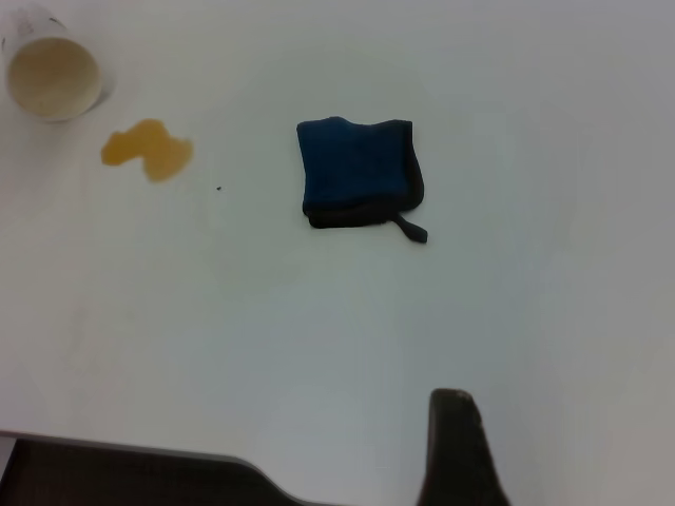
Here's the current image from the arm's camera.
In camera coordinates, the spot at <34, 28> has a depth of 60.4 cm.
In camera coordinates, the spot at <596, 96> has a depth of 63.3 cm.
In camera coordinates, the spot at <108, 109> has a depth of 66.0 cm.
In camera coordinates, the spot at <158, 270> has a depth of 55.3 cm.
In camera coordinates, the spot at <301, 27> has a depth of 71.2 cm.
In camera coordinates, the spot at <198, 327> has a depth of 52.2 cm.
